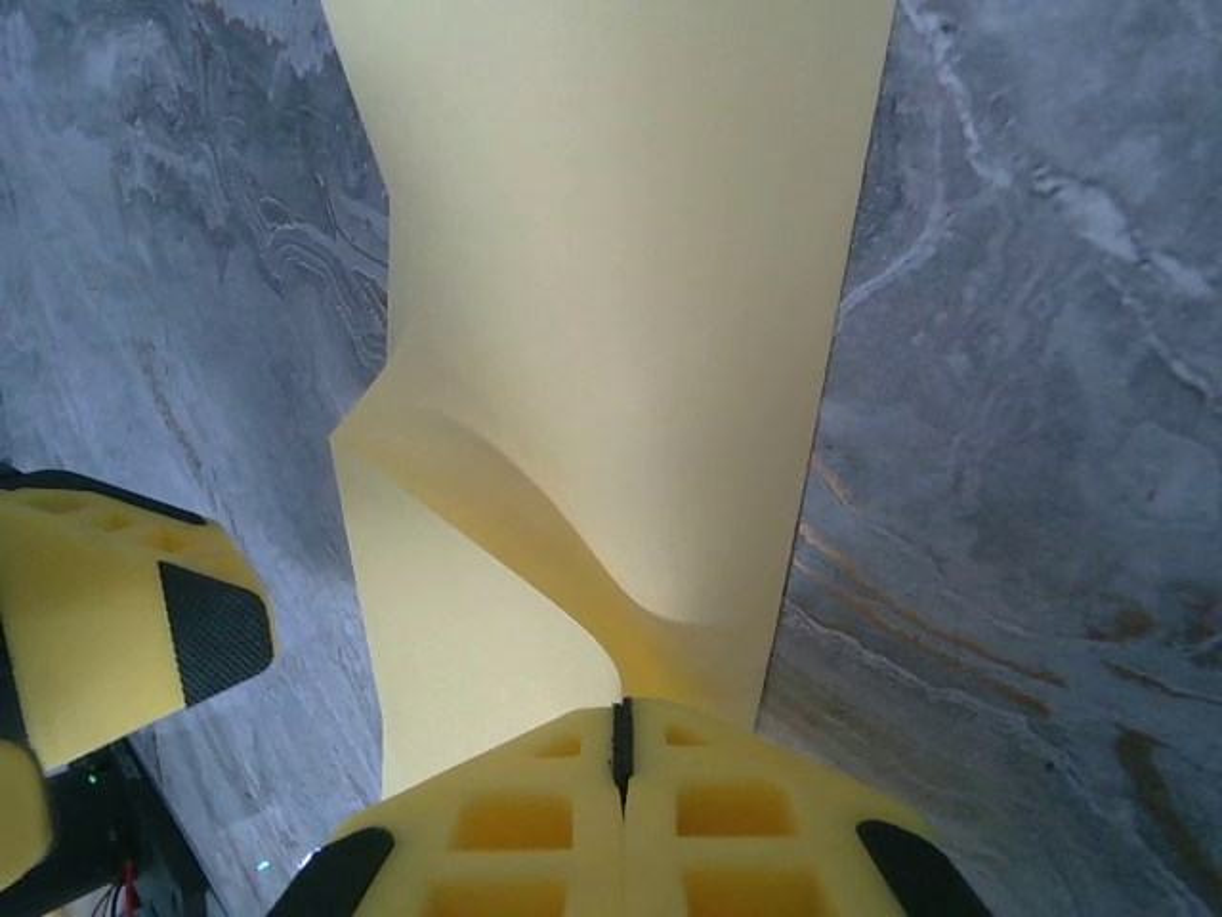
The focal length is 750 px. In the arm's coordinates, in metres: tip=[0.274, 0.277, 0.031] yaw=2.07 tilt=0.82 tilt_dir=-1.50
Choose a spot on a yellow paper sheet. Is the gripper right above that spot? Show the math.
Yellow paper sheet: pixel (625, 176)
Going straight down, the gripper lands at: (704, 697)
Error right in the picture ≈ -0.011 m
Error up in the picture ≈ 0.072 m
Picture right, in the arm's axes = (cos(yaw), sin(yaw)) = (cos(2.07), sin(2.07)) = (-0.479, 0.878)
Picture up, in the arm's axes = (-sin(yaw), cos(yaw)) = (-0.878, -0.479)
Move = error right * picture right + error up * picture up = -0.011 * (-0.479, 0.878) + 0.072 * (-0.878, -0.479) = (-0.058, -0.044) m
New position = tip + move = (0.274, 0.277) + (-0.058, -0.044) = (0.216, 0.233) m
Distance to move = sqrt((-0.058)^2 + (-0.044)^2) = 0.073 m
Lined up (within 0.02 m)? 0.073 >= 0.02, so no
